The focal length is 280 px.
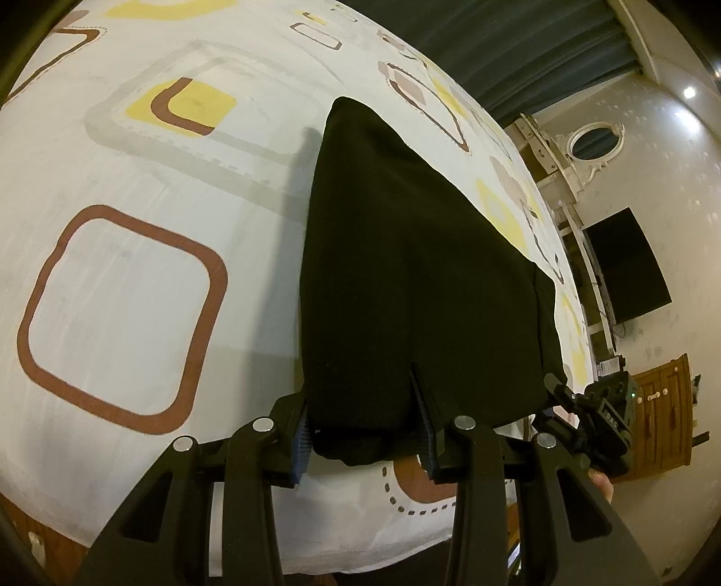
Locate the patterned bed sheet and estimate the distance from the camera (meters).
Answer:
[135, 280], 0.098 meters

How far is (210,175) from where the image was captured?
0.139 meters

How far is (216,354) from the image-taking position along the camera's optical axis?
114mm

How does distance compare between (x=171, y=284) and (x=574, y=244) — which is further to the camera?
(x=574, y=244)

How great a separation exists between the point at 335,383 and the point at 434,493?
14.5 cm

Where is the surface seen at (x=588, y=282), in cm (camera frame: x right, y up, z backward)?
(160.4, 13.8, -148.1)

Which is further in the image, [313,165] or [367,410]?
[313,165]

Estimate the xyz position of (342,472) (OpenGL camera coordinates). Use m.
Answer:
(-0.011, -0.093, -0.130)

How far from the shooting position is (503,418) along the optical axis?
0.167 meters

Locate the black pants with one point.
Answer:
(406, 280)

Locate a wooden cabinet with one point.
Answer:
[663, 406]

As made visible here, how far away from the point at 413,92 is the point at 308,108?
0.379 metres

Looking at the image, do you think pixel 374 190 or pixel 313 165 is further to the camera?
pixel 313 165

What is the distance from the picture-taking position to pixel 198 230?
0.126 meters

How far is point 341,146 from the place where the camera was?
0.146 meters

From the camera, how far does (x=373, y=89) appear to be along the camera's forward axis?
1.092 feet

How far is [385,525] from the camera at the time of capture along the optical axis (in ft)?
0.430

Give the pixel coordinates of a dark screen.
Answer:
(627, 266)

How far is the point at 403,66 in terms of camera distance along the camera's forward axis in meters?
0.533

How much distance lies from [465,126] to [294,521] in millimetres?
838

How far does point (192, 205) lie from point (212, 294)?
0.055 metres
